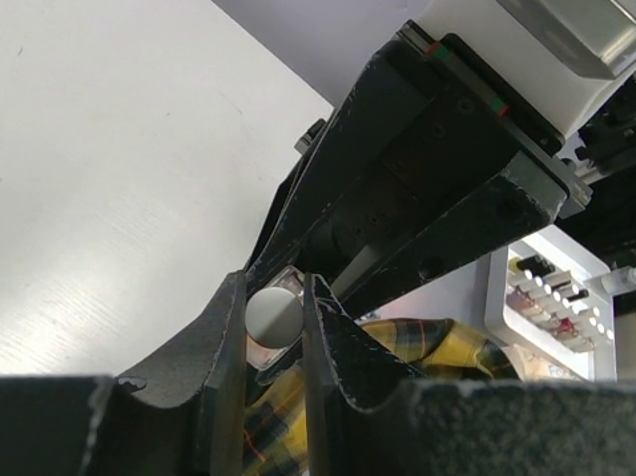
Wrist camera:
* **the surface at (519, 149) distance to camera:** 16 cm
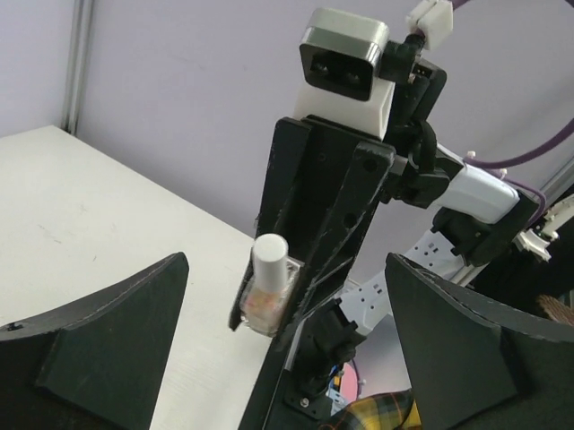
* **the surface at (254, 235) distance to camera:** 91 cm
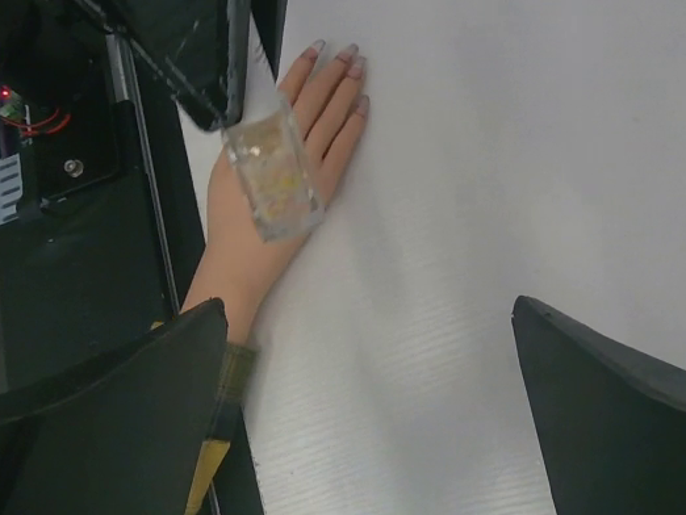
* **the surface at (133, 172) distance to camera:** 39 cm
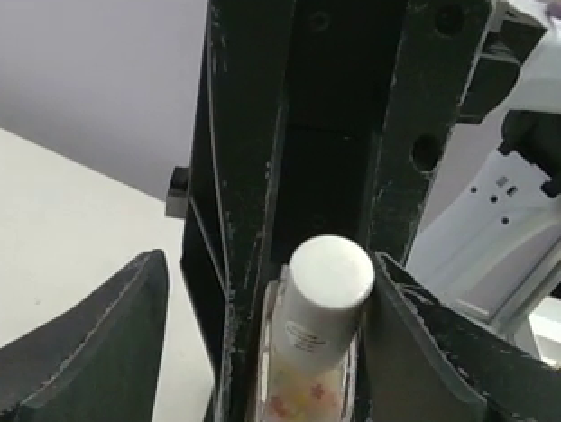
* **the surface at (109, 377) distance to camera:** 10 cm
